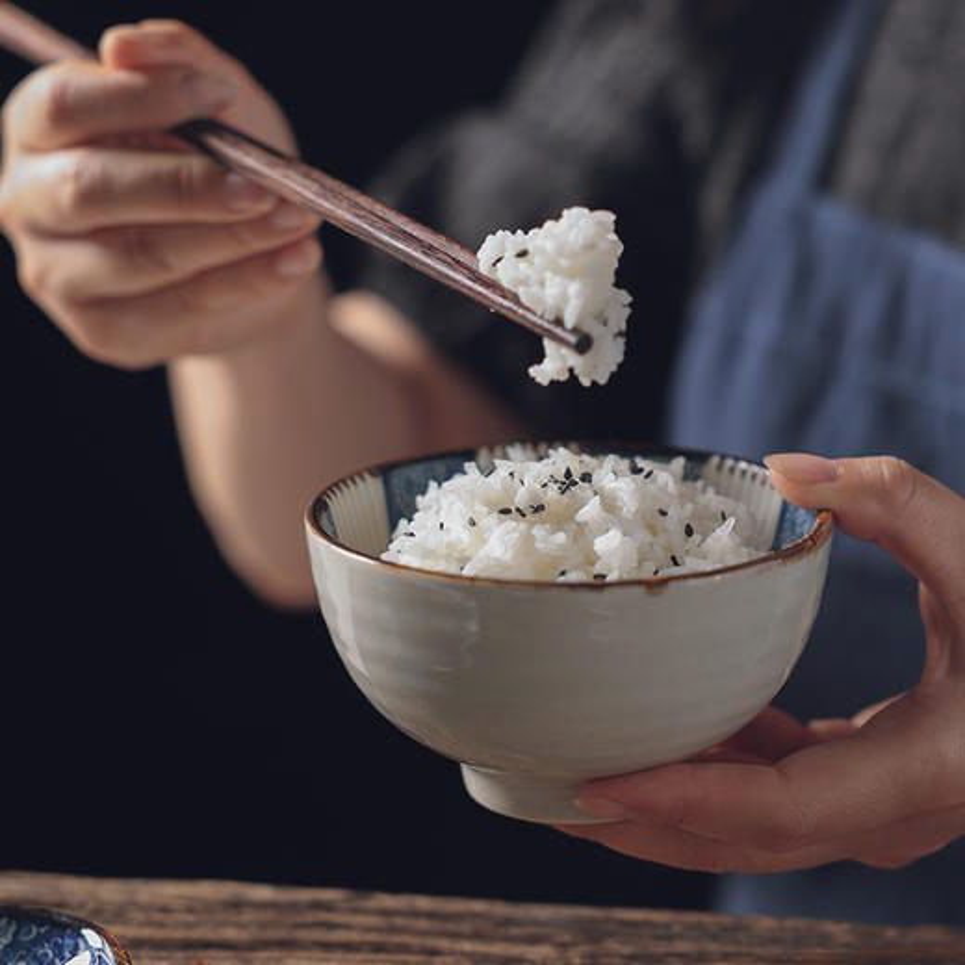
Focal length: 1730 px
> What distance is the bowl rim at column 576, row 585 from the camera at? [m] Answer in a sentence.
The distance from the camera to the bowl rim at column 576, row 585 is 0.343 metres.
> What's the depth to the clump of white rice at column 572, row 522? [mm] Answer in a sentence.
From the lens, the clump of white rice at column 572, row 522 is about 388 millimetres away.
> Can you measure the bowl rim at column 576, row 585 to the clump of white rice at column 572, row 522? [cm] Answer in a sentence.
As the crow flies, the bowl rim at column 576, row 585 to the clump of white rice at column 572, row 522 is 4.6 centimetres.
